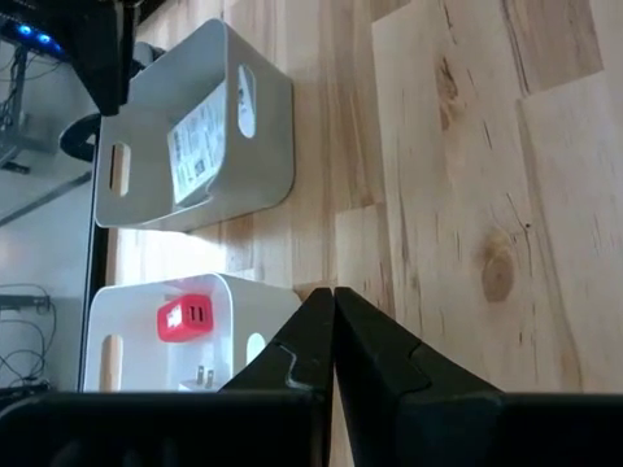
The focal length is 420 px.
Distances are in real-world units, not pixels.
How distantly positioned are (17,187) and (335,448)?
4216 mm

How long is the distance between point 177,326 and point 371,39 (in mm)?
285

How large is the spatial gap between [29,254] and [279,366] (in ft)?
12.49

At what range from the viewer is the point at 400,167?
293 millimetres

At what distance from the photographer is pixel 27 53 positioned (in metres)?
3.27

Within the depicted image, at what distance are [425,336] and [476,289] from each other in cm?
4.4

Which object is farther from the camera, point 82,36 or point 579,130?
point 82,36

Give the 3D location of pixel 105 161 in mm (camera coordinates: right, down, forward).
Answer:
(-209, -73, 421)

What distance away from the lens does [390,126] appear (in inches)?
11.95

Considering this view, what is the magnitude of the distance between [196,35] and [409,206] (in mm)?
216

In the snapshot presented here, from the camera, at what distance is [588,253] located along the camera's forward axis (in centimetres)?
21.6

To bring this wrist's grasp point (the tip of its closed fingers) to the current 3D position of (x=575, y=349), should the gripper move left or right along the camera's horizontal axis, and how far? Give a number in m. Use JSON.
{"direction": "right", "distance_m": 0.125}

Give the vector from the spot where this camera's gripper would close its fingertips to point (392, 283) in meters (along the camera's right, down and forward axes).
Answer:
(0.046, 0.014, 0.173)

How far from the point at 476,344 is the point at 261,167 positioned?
7.54 inches

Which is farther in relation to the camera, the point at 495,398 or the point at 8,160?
the point at 8,160

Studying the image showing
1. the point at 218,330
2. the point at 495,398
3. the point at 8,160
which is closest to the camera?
the point at 495,398

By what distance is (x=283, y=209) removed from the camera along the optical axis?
0.36 metres

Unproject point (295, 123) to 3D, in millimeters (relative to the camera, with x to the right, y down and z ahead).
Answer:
(-14, -95, 364)

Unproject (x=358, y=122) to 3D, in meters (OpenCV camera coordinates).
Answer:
(0.036, -0.084, 0.322)

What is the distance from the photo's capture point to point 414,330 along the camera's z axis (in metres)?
0.27

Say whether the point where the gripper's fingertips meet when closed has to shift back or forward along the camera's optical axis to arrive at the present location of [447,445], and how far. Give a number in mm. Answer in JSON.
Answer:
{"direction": "back", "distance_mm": 65}

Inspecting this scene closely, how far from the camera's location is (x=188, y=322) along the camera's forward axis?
36.3 centimetres

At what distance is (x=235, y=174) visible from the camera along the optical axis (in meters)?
0.30

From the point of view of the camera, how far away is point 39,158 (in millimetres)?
3389

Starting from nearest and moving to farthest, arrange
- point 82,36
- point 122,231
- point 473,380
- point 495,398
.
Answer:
point 495,398 < point 473,380 < point 82,36 < point 122,231

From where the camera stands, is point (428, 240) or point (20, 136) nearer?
point (428, 240)

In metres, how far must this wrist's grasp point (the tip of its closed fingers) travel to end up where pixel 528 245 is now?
0.17
